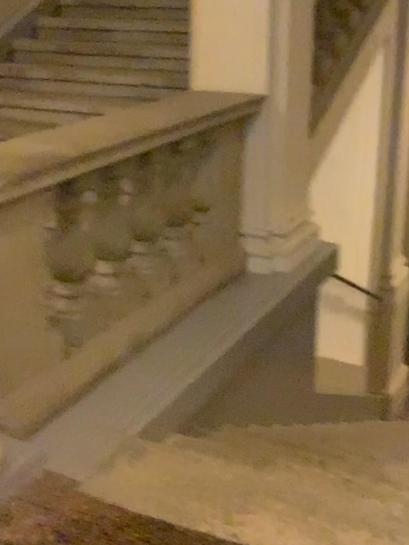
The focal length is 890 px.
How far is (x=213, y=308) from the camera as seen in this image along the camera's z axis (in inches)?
157

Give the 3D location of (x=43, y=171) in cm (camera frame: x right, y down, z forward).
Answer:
(-52, -32, 282)

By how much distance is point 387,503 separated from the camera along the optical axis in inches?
107

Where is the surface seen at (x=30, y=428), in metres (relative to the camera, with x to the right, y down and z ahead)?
(-0.56, 0.50, 2.89)

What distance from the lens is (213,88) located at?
4.27m

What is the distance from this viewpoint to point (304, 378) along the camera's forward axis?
189 inches

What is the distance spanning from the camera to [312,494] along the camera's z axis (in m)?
2.61

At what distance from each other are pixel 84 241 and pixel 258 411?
65.4 inches

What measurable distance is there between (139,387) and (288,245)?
1.55 m

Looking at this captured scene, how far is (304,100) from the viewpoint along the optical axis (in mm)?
4456

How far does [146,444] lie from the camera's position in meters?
2.86

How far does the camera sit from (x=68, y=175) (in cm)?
296

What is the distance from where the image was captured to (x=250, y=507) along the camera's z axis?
8.17ft

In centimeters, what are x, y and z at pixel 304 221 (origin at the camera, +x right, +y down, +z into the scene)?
(53, -27, 469)
